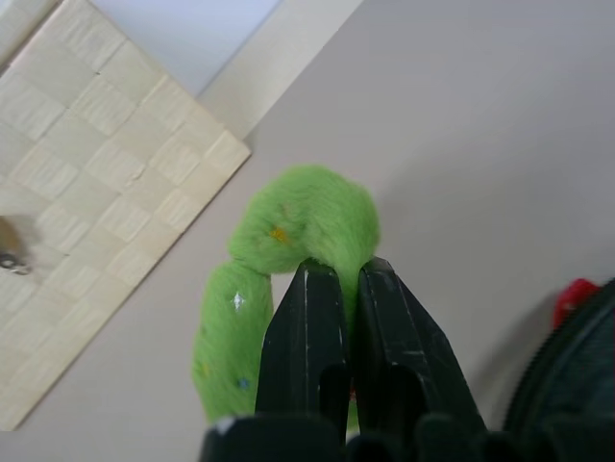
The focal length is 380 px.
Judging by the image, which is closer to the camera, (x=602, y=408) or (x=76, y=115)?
(x=602, y=408)

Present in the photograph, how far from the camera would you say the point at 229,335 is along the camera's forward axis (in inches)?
3.74

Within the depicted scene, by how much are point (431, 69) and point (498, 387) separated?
20.5cm

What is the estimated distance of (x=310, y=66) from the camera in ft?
1.170

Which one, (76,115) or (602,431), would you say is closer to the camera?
(602,431)

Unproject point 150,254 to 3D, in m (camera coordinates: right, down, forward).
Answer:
(-0.132, 0.018, 0.322)

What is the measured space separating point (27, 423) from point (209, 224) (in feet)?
0.776

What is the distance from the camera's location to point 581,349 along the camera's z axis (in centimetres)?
12.6

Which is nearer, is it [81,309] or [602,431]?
[602,431]

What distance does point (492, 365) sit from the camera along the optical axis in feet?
0.497

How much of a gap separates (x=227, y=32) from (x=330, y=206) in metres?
0.432

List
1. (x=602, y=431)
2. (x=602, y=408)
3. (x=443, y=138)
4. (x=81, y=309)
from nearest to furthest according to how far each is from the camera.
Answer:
(x=602, y=431)
(x=602, y=408)
(x=443, y=138)
(x=81, y=309)

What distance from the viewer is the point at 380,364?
0.063m

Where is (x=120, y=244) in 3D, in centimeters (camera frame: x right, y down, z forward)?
(-14.9, 0.9, 30.4)

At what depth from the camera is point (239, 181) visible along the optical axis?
32.1 centimetres

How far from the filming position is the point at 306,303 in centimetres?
7.2

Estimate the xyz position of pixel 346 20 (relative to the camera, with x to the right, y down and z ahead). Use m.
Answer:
(0.039, -0.206, 0.364)

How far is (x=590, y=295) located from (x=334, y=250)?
107 millimetres

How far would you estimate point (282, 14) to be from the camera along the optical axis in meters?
0.434

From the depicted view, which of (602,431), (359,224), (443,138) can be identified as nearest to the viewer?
(602,431)

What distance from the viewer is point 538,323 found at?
0.148 metres

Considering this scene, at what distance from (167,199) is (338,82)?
0.556 feet

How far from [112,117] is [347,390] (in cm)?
26.0
